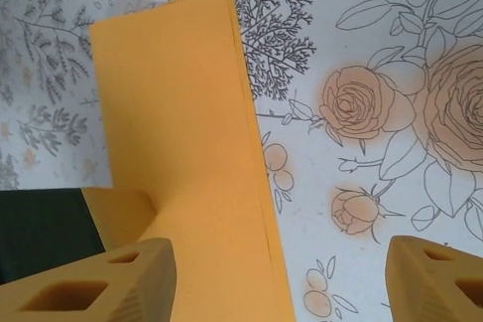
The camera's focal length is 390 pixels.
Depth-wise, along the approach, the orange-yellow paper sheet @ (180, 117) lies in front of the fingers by 0.10 meters.
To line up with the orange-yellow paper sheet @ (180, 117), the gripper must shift left.
